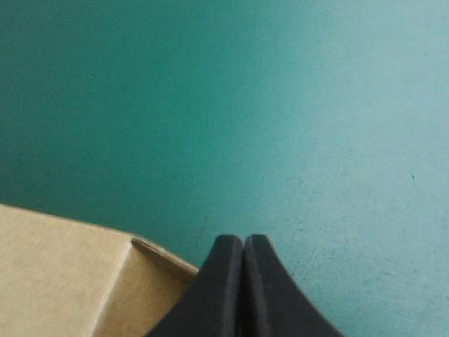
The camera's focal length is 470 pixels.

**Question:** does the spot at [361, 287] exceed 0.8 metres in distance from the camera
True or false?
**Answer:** False

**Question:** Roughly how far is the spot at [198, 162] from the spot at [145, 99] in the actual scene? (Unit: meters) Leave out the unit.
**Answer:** 0.084

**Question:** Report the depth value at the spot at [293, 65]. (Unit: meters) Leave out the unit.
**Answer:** 0.416

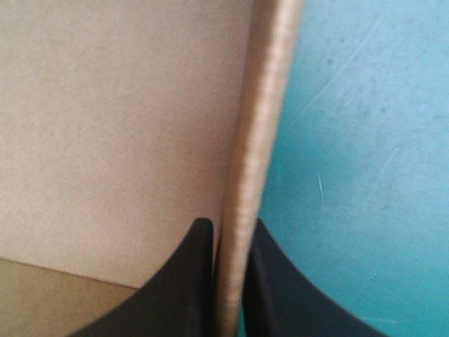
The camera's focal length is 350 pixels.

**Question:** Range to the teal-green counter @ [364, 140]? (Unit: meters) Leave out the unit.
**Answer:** 0.152

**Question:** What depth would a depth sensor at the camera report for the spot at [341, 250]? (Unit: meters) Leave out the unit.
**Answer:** 0.166

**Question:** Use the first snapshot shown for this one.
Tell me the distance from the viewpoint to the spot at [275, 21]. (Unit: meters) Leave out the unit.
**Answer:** 0.437

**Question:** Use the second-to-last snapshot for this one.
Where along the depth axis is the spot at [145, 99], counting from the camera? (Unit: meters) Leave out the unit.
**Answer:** 0.433

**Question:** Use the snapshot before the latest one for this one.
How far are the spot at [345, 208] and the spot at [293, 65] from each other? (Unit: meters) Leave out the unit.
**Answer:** 0.140

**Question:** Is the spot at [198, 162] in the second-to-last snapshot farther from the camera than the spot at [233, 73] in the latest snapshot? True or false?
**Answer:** True

